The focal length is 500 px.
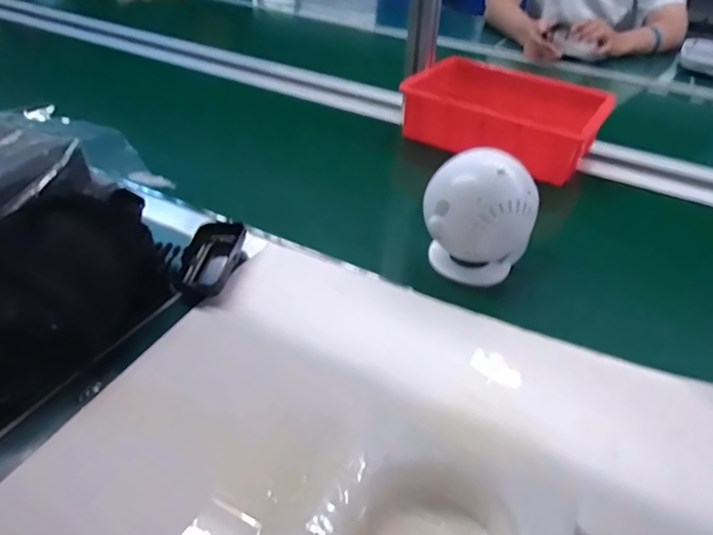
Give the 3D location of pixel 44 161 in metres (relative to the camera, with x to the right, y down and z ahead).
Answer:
(-0.301, -0.102, 0.499)

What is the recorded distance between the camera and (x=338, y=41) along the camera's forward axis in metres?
2.01

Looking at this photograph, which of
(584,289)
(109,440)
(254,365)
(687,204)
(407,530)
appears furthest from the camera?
(584,289)

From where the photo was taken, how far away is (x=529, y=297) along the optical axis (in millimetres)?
817

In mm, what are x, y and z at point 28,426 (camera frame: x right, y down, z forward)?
(-248, 120, 392)

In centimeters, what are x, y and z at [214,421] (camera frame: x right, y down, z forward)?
(-12.4, 13.6, 44.8)

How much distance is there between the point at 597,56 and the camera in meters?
1.17

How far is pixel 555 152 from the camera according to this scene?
677mm

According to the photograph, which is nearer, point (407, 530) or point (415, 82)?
point (407, 530)

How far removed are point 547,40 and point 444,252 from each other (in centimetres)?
79.4

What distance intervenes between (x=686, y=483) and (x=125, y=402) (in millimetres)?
438

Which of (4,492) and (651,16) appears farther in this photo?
(651,16)

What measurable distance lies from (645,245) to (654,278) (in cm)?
5.3

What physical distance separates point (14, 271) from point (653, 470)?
52.2 cm

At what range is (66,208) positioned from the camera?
469 mm

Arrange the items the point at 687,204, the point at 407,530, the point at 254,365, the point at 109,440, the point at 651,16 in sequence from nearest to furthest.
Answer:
the point at 407,530 < the point at 109,440 < the point at 254,365 < the point at 687,204 < the point at 651,16

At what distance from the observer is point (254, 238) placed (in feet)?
1.89

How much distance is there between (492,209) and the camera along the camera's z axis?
46.5 cm

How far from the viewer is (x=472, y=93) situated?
0.75m

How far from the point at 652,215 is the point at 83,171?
749 millimetres

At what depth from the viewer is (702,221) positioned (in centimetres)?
69.3

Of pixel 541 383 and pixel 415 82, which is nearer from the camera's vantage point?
pixel 541 383

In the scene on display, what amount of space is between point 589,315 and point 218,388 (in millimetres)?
609
